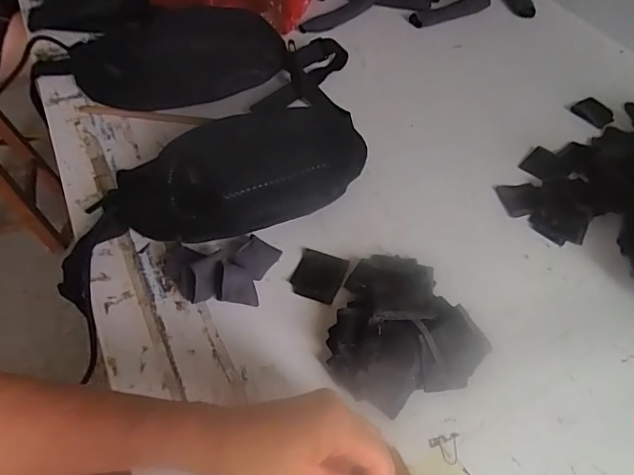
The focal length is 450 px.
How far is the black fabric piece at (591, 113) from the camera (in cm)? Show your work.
Edges: (576, 101), (611, 123)
True size ≈ 5.7 cm
Size in pixels = √((611 − 576)² + (123 − 101)²) = 41 px
Distance from the camera = focal length × true size ÷ size in pixels = 450 × 5.7 ÷ 41 = 62.6 cm
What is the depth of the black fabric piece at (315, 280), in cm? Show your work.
Edges: (295, 268), (342, 284)
True size ≈ 5.0 cm
Size in pixels = √((342 − 295)² + (284 − 268)²) = 50 px
Distance from the camera = focal length × true size ÷ size in pixels = 450 × 5.0 ÷ 50 = 45.0 cm
